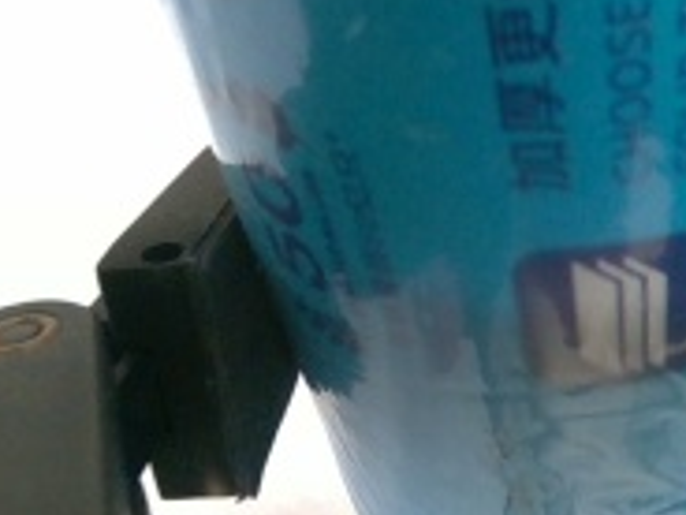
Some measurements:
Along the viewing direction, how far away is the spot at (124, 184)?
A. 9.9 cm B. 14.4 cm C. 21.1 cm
C.

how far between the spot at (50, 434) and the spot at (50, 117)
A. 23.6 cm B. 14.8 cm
B.

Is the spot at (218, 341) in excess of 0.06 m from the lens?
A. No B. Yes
B.

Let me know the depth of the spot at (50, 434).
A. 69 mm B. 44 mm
A.

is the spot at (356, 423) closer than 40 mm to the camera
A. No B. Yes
A.

